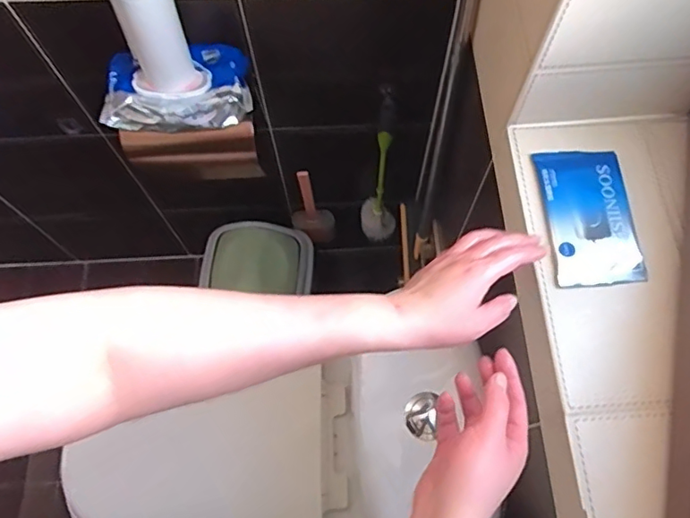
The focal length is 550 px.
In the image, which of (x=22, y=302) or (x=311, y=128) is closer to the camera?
(x=22, y=302)

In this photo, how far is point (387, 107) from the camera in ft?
3.213

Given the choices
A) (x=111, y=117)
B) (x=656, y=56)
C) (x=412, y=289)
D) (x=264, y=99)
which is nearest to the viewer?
(x=412, y=289)

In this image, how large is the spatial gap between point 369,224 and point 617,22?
0.863 meters

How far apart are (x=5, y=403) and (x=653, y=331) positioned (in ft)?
1.741

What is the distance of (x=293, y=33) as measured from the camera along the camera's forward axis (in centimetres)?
82.4

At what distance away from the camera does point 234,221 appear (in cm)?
122.4

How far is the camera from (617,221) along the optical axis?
524mm

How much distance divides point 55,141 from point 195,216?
300mm

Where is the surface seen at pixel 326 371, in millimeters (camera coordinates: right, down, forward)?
(-33, 202, 992)

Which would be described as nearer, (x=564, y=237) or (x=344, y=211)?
(x=564, y=237)

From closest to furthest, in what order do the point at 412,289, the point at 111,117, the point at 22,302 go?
the point at 22,302, the point at 412,289, the point at 111,117

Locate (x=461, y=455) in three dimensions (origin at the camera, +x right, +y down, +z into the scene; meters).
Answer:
(0.083, 0.140, 0.389)

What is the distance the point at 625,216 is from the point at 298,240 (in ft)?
2.604

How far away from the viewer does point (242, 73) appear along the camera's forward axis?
85.0cm

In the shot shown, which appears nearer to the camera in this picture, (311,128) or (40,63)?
(40,63)

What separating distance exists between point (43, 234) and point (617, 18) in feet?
4.072

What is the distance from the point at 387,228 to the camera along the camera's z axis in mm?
1261

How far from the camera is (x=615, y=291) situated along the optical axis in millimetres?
561

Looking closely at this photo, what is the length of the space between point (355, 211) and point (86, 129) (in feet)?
1.930

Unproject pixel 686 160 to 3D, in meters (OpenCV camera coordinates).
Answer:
(0.352, -0.101, 0.549)

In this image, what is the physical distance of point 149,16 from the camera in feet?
2.336

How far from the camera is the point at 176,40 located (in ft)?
2.522
